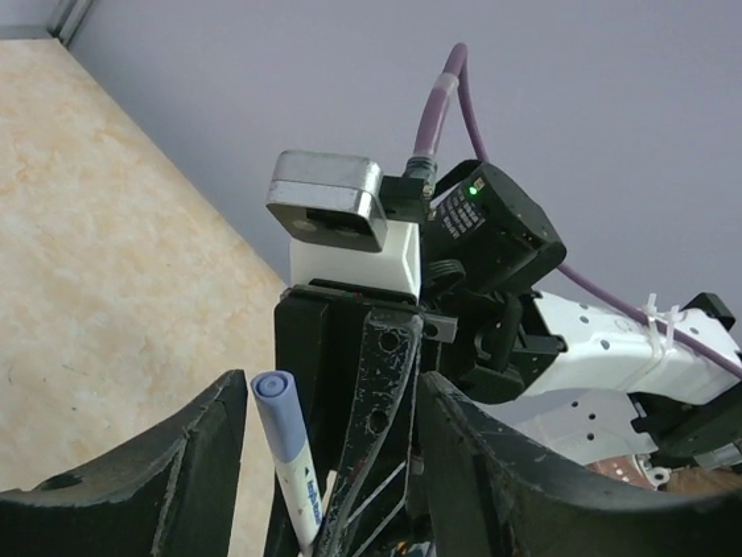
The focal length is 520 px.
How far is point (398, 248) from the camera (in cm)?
20.6
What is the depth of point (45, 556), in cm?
5.0
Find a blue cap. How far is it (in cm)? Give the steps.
Location: (275, 390)
Opposite edges: (263, 421), (300, 410)
Apparent span = √((300 − 263)² + (421 − 410)²) = 39 px
True span ≈ 1.1 cm
Depth = focal length × true span ÷ apparent span = 520 × 1.1 ÷ 39 = 14.7 cm
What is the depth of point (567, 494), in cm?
6.5
